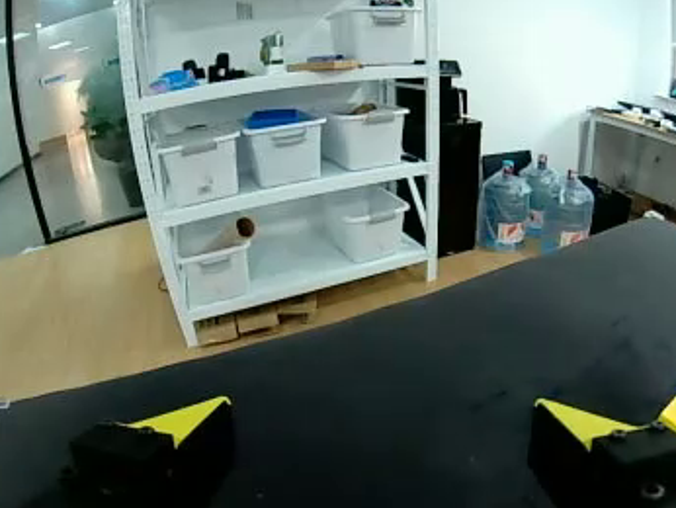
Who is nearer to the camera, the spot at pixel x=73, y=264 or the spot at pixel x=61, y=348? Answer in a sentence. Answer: Of the spot at pixel x=73, y=264 and the spot at pixel x=61, y=348, the one in front from the camera's view is the spot at pixel x=61, y=348.
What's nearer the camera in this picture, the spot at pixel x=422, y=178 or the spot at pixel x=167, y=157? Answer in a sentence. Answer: Between the spot at pixel x=167, y=157 and the spot at pixel x=422, y=178, the nearer to the camera turns out to be the spot at pixel x=167, y=157.
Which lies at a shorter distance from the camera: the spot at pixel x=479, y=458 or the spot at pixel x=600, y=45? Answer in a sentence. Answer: Of the spot at pixel x=479, y=458 and the spot at pixel x=600, y=45, the one in front from the camera's view is the spot at pixel x=479, y=458.
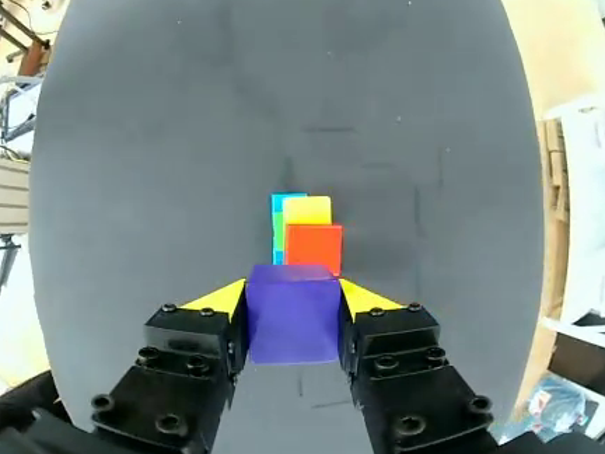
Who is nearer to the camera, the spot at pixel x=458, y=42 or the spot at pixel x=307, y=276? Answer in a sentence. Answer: Of the spot at pixel x=458, y=42 and the spot at pixel x=307, y=276, the one in front from the camera's view is the spot at pixel x=307, y=276.
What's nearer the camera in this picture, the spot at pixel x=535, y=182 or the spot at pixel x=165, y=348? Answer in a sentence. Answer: Between the spot at pixel x=165, y=348 and the spot at pixel x=535, y=182, the nearer to the camera turns out to be the spot at pixel x=165, y=348.
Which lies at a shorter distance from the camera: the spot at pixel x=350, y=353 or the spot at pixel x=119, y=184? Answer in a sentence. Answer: Of the spot at pixel x=350, y=353 and the spot at pixel x=119, y=184, the one in front from the camera's view is the spot at pixel x=350, y=353.
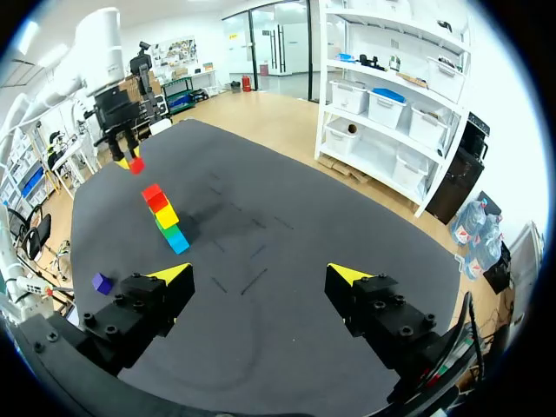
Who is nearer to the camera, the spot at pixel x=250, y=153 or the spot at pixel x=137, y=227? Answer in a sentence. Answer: Of the spot at pixel x=250, y=153 and the spot at pixel x=137, y=227, the one in front from the camera's view is the spot at pixel x=137, y=227.
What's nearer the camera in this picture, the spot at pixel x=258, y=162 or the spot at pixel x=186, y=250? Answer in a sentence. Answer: Between the spot at pixel x=186, y=250 and the spot at pixel x=258, y=162, the nearer to the camera turns out to be the spot at pixel x=186, y=250.
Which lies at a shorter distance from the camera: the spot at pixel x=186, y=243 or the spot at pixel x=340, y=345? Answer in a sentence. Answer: Of the spot at pixel x=186, y=243 and the spot at pixel x=340, y=345, the one in front from the camera's view is the spot at pixel x=340, y=345.
